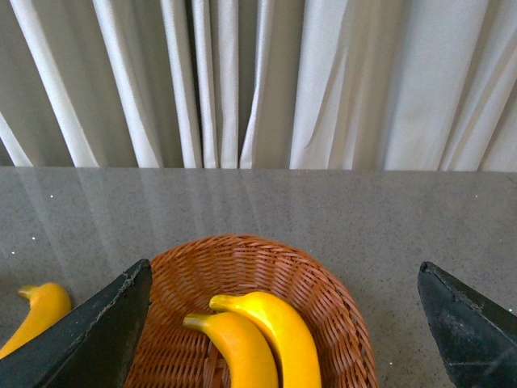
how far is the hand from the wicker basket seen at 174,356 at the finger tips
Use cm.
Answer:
25.6 cm
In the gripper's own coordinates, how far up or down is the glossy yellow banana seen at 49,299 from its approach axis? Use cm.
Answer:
down: 19.4 cm
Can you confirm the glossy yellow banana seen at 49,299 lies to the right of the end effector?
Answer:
nope
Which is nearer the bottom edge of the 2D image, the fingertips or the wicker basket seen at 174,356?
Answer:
the wicker basket seen at 174,356
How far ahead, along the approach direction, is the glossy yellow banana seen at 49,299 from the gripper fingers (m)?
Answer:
0.162 m
